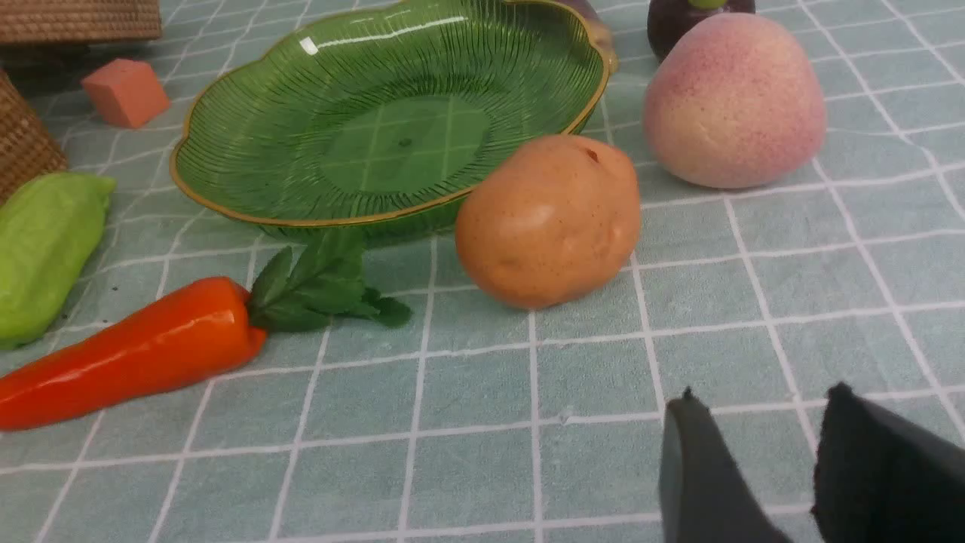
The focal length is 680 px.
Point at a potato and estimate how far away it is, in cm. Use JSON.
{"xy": [546, 219], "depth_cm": 26.1}
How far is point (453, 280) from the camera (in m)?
0.327
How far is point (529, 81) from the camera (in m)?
0.444
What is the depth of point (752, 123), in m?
0.297
